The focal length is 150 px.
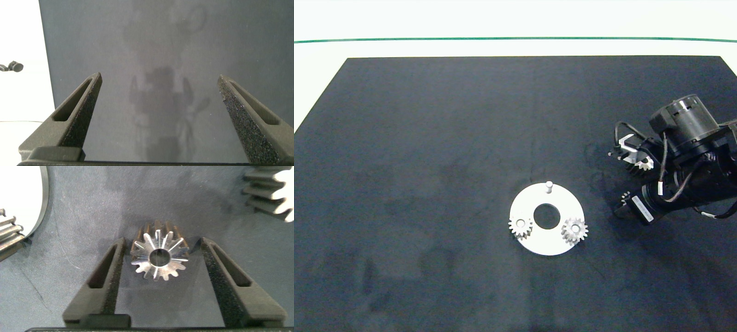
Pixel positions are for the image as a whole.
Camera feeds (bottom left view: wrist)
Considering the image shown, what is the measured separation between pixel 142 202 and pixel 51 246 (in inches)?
3.50

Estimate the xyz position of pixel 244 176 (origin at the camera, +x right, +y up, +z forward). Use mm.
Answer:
(66, 50, 103)

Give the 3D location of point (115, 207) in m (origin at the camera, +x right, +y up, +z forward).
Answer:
(-0.026, 0.032, 0.114)

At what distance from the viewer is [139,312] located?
0.169m

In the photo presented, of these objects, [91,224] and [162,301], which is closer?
[91,224]

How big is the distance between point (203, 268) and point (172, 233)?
0.197 ft

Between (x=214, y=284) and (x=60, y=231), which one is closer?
(x=214, y=284)

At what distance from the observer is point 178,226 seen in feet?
0.394

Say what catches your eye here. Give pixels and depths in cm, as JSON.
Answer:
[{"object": "smaller gear", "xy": [158, 253], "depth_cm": 10.7}]

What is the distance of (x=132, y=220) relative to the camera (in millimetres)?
118

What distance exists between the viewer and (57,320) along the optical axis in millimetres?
177

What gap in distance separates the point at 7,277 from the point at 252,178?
0.744ft

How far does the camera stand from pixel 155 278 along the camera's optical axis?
10.9 cm

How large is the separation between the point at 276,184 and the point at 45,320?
0.815ft

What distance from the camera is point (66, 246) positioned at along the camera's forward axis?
13.0cm

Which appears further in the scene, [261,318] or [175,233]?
[175,233]

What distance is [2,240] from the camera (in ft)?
0.340

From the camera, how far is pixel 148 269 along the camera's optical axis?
10.6 centimetres
